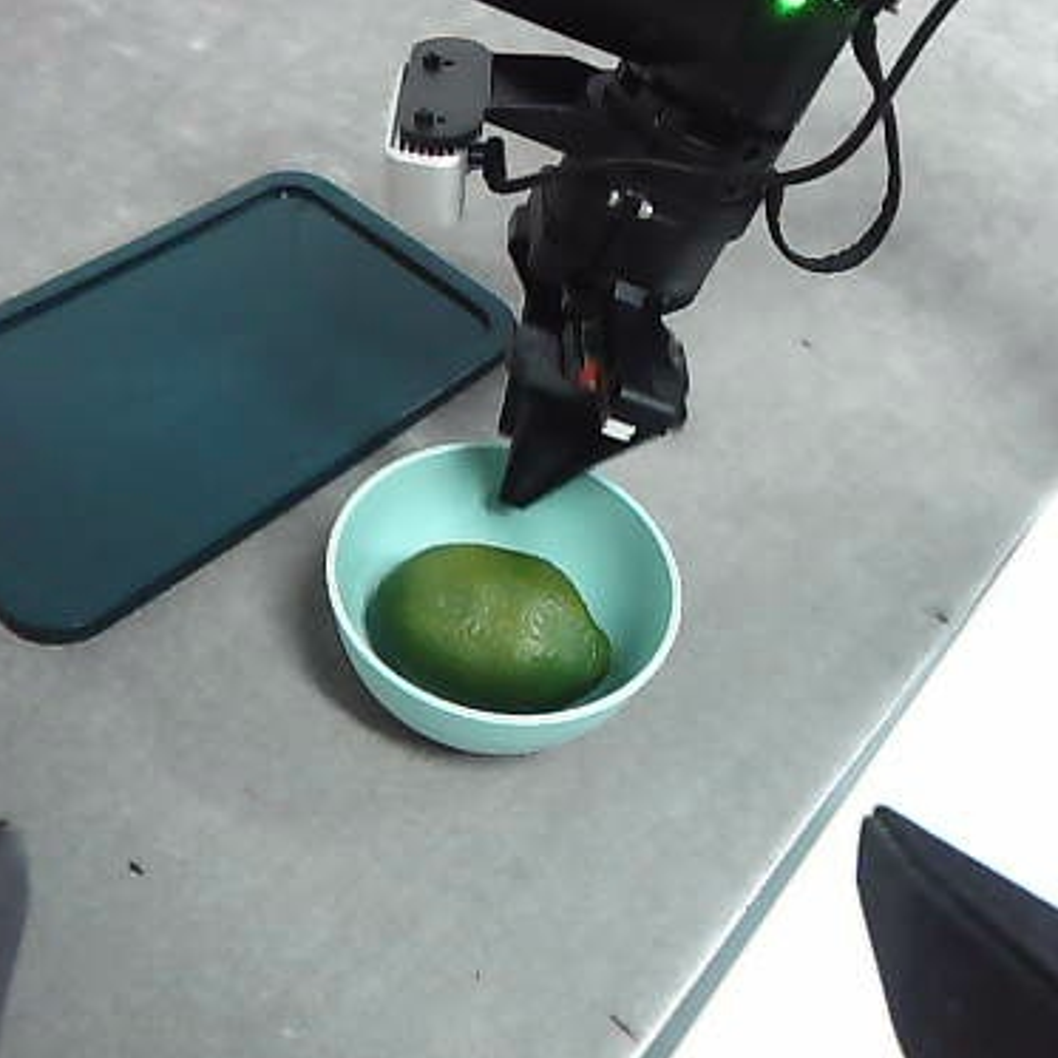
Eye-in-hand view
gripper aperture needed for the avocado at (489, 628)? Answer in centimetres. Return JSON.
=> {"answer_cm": 5.8}
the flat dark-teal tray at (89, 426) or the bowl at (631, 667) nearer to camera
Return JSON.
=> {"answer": "bowl"}
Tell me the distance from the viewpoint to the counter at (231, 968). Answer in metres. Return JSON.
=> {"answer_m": 0.393}
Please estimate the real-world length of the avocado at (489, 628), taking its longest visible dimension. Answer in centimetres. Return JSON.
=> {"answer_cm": 8.5}
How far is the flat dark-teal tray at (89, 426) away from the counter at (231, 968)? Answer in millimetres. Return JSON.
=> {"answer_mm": 234}
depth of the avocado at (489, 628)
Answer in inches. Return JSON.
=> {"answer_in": 17.1}
